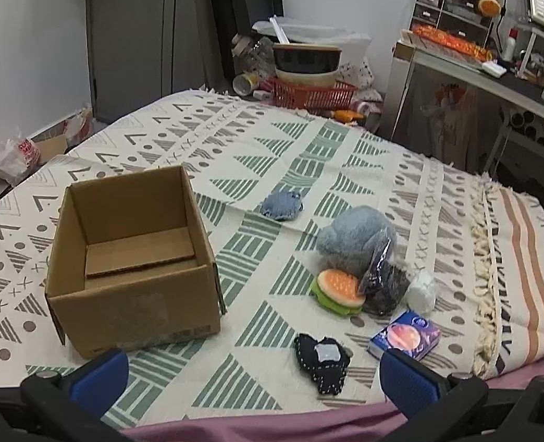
camera-to-bed at [312, 162] distance: 26.8 in.
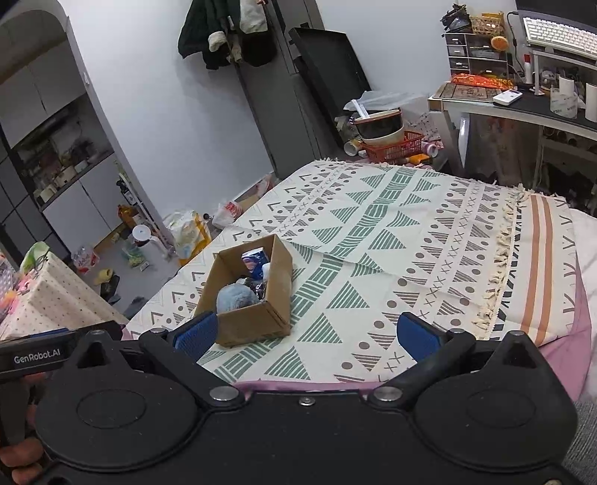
camera-to-cluttered desk at [522, 108] distance: 18.0 in.
